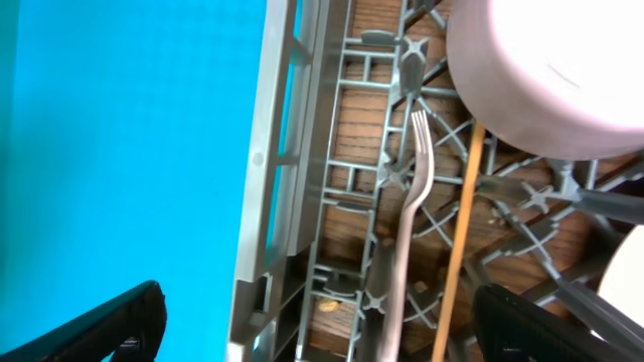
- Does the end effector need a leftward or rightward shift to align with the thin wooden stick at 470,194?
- right
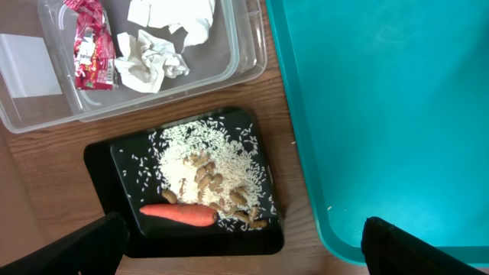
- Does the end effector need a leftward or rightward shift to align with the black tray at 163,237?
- left
